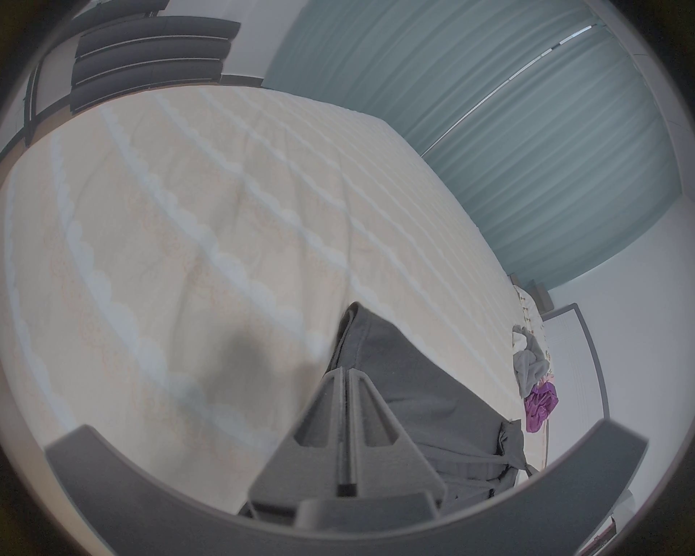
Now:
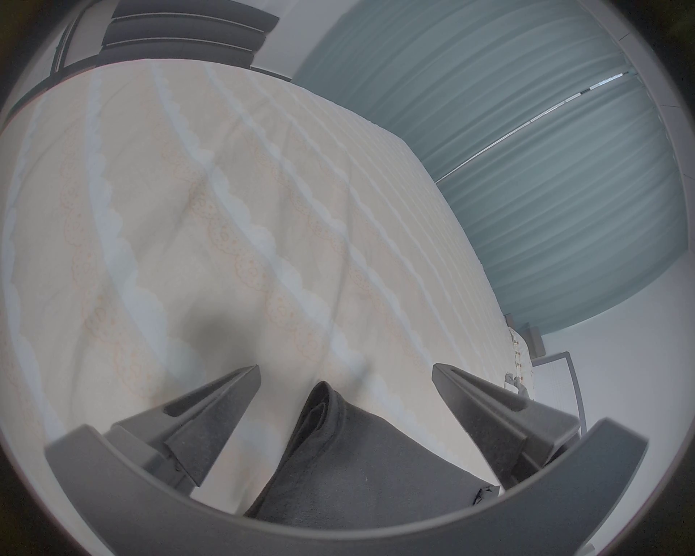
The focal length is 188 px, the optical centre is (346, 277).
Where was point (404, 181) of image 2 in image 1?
[388, 160]
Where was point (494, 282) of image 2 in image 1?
[494, 244]
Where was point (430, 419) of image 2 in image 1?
[437, 345]
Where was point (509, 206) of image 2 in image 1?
[497, 167]
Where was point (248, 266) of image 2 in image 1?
[287, 235]
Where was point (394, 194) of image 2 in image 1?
[380, 173]
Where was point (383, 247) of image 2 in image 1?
[377, 216]
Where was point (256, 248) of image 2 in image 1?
[289, 223]
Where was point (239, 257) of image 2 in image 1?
[280, 230]
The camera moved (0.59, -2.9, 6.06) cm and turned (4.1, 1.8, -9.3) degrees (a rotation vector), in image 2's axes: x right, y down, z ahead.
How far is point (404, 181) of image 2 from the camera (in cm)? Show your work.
Match in image 1: (388, 160)
Lens distortion: too large to triangulate
Estimated depth ≈ 44.0 cm
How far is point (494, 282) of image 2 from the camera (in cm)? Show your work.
Match in image 1: (494, 244)
Lens distortion: too large to triangulate
Estimated depth ≈ 130.8 cm
